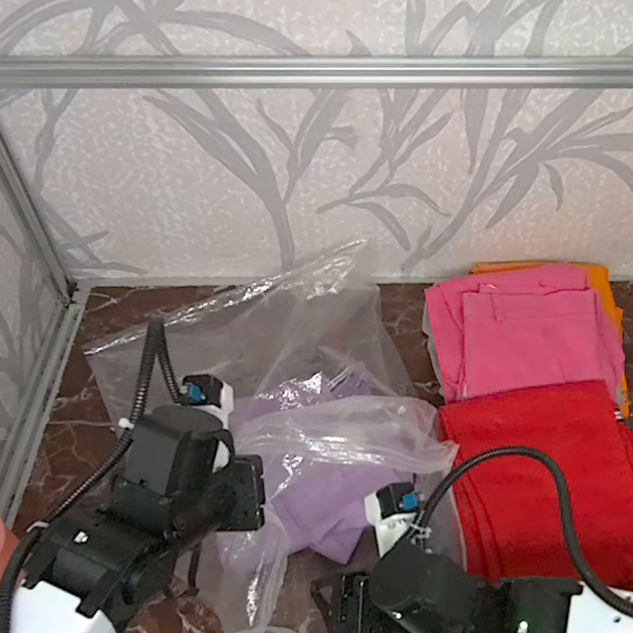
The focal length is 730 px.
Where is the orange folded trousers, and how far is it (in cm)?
(606, 297), 114.6 cm
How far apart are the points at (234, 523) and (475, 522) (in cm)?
31.5
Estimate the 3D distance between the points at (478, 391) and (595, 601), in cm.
48.6
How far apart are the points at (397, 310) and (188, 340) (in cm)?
34.1
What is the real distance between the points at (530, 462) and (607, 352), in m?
0.423
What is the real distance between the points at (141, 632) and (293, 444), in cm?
33.1
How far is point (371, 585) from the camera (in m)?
0.589
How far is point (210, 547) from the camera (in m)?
0.854
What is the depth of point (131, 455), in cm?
55.4
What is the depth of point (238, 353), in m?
1.067
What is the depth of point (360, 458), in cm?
74.8
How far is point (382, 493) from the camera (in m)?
0.707
